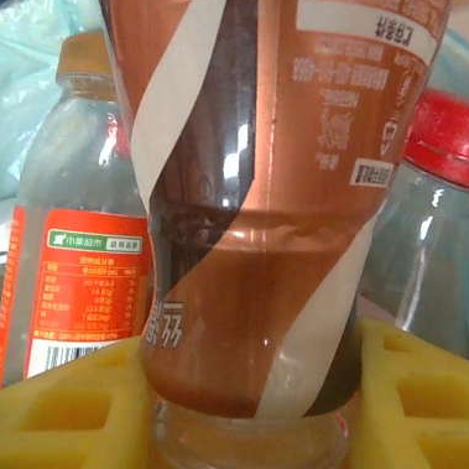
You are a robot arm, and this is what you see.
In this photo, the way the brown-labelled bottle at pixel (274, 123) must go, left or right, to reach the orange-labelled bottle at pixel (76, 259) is left.
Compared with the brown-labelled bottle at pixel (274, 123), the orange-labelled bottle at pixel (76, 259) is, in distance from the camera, farther.
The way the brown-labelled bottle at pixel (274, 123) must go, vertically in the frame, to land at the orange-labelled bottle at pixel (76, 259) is down.
